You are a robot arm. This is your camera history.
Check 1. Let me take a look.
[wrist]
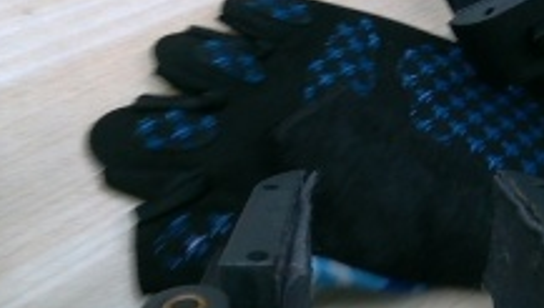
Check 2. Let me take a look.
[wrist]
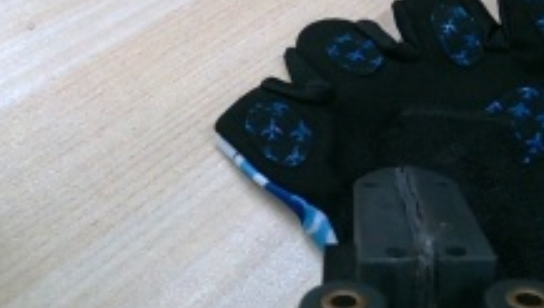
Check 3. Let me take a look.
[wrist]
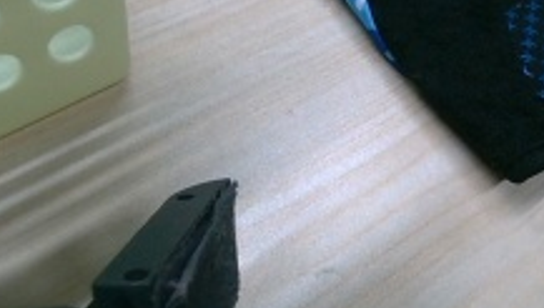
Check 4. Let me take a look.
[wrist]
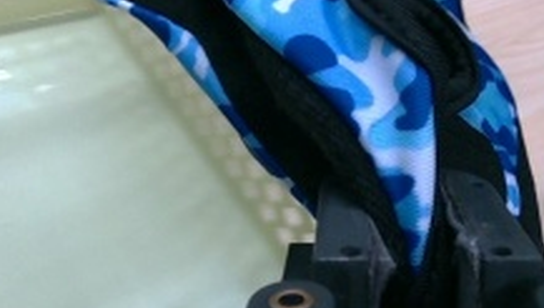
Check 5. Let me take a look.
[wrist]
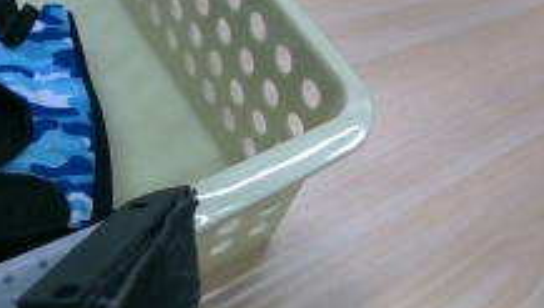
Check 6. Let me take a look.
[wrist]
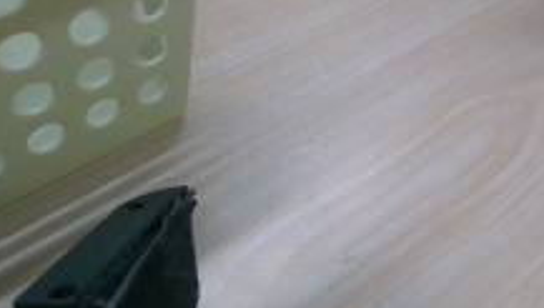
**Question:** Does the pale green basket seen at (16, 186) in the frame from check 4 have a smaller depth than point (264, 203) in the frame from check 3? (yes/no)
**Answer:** no

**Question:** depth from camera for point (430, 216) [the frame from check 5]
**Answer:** 23.6 cm

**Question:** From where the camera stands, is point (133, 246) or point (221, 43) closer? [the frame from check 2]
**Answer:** point (133, 246)

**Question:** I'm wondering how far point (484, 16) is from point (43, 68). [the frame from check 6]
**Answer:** 18.9 cm

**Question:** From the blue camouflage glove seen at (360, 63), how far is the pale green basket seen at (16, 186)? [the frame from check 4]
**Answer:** 23.0 cm

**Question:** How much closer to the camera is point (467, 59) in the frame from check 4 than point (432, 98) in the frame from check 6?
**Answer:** 10.8 cm

